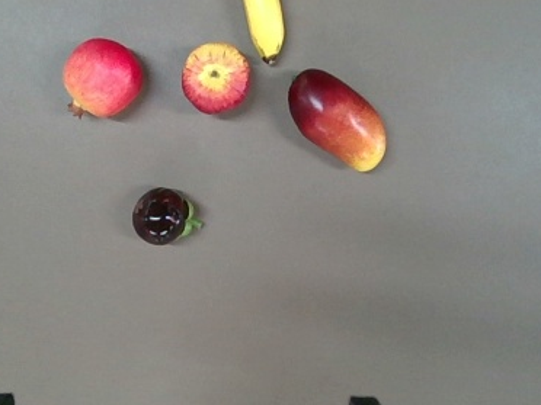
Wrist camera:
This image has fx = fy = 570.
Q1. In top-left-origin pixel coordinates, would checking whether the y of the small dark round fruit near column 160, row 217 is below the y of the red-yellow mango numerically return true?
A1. No

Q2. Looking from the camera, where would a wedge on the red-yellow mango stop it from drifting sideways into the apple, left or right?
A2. Left

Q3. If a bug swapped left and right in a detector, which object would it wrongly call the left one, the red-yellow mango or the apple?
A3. The red-yellow mango

